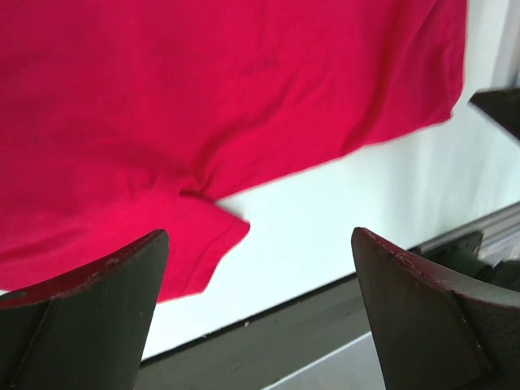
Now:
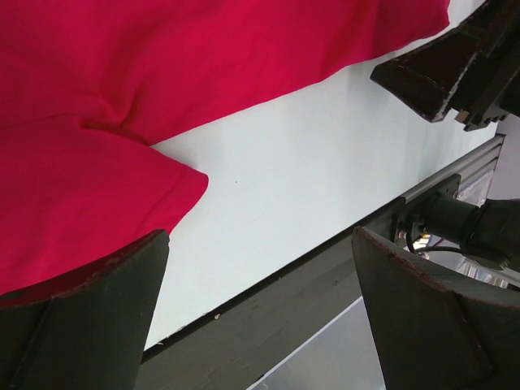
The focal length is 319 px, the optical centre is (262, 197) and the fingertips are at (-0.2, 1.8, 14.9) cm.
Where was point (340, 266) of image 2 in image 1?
[351, 301]
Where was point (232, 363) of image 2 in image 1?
[254, 364]
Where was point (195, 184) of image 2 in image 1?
[239, 230]
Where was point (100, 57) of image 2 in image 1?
[194, 152]
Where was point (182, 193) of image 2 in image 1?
[230, 235]
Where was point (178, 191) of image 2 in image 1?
[228, 234]
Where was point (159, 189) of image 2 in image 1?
[216, 232]
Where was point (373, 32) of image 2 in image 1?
[385, 123]
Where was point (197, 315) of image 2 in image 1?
[232, 320]
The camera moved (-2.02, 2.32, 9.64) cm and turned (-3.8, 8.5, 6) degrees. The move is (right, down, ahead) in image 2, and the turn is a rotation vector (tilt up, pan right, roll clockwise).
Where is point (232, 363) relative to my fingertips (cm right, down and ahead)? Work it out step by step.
In image 1: (254, 364)
Lens distortion: small
Without the rotation = (254, 364) rotated by (3.8, -8.5, -6) degrees = (223, 342)
Shift in y = 342 - 363 = -21 px
Pixels from centre = 342 - 197 = 145 px
Depth = (focal length · move down - pixels from centre · move ahead) / shift = (319 · 2.32 - 145 · 9.64) / (-21) = (740.08 - 1397.8) / (-21) = -657.72 / (-21) = 31.3 cm
Right of the camera ≈ -3.0 cm
Down from the camera ≈ 16.4 cm
From the fingertips = (right, down, depth) - fingertips = (-3.0, 16.4, 31.3) - (-0.2, 1.8, 14.9) = (-2.8, 14.6, 16.4) cm
Between the fingers? no
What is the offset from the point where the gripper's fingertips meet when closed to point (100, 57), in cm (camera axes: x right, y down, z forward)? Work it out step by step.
In image 1: (194, 152)
Lens distortion: small
Without the rotation = (194, 152) rotated by (3.8, -8.5, -6) degrees = (136, 138)
Shift in y = 138 - 57 = 81 px
Pixels from centre = 138 - 197 = -59 px
Depth = (focal length · move down - pixels from centre · move ahead) / shift = (319 · 2.32 - (-59) · 9.64) / 81 = (740.08 - (-568.76)) / 81 = 1308.84 / 81 = 16.2 cm
Right of the camera ≈ -8.4 cm
Down from the camera ≈ -7.2 cm
From the fingertips = (right, down, depth) - fingertips = (-8.4, -7.2, 16.2) - (-0.2, 1.8, 14.9) = (-8.2, -9.0, 1.3) cm
Between the fingers? no
